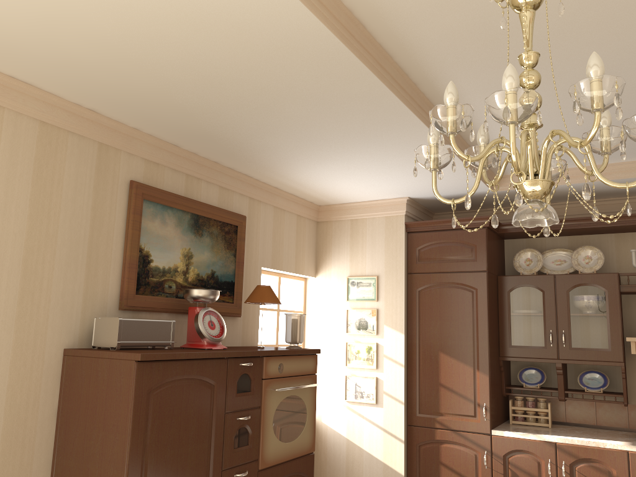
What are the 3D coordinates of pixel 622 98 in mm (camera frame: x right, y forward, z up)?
(1456, 2637, 671)

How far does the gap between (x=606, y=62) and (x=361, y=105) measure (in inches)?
41.1

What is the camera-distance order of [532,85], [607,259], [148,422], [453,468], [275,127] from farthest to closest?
[607,259] > [453,468] > [275,127] > [148,422] > [532,85]

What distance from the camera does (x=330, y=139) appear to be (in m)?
3.02

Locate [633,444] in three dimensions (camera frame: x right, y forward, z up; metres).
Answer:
(1.93, 3.37, -1.26)

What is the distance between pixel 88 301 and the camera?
2.68 m

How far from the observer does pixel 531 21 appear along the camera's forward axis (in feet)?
4.28

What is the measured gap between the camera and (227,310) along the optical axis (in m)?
3.51

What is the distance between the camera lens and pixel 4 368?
7.57ft

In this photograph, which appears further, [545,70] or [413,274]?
[413,274]

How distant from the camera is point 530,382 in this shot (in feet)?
13.4

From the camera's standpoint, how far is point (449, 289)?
4.04 meters

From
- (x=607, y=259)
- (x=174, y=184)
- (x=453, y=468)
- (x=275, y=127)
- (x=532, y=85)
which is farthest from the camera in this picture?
(x=607, y=259)

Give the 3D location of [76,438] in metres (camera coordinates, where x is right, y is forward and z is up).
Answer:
(-1.06, 2.41, -0.88)

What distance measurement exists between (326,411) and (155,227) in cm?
215

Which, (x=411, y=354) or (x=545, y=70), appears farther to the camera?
(x=411, y=354)

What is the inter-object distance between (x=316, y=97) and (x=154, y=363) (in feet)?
4.50

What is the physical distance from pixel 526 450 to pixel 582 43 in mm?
2614

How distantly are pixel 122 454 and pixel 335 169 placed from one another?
6.86 ft

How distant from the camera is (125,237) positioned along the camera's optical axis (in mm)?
2883

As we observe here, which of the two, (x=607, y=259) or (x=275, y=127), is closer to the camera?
(x=275, y=127)

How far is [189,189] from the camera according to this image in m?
3.33

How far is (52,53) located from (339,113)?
4.12 feet
